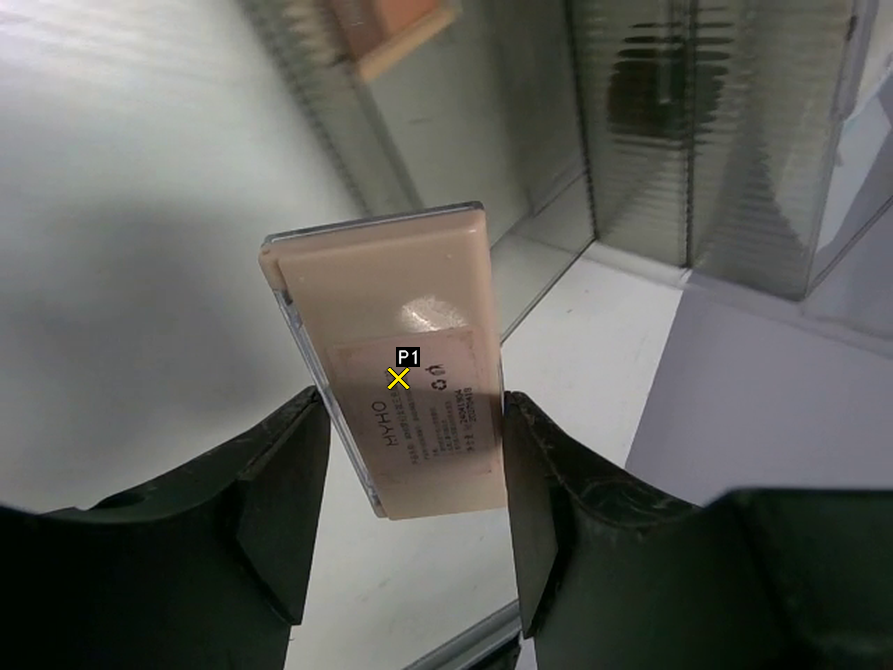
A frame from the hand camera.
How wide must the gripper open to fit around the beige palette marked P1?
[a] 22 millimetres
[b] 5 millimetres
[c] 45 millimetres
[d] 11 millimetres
[c] 45 millimetres

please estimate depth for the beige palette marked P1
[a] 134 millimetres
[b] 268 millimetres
[a] 134 millimetres

